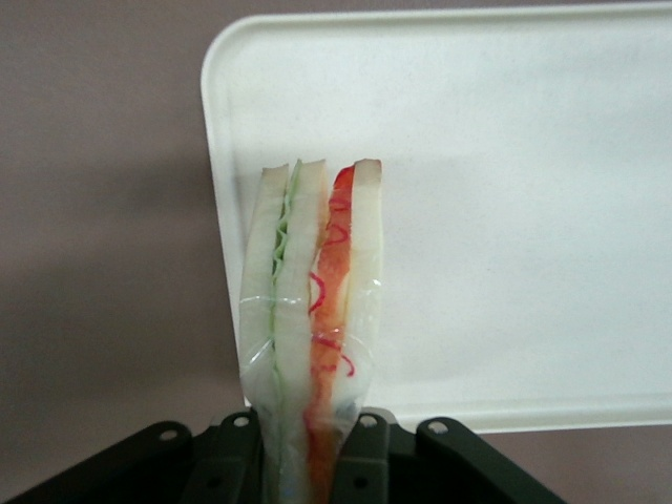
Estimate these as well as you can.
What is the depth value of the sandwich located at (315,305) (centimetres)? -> about 13.9 centimetres
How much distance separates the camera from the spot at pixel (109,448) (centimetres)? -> about 10.5 centimetres
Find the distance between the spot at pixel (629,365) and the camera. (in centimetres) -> about 28.7 centimetres
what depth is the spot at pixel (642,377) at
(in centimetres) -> about 29.1 centimetres
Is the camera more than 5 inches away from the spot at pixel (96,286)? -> yes
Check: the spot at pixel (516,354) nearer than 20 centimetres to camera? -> no
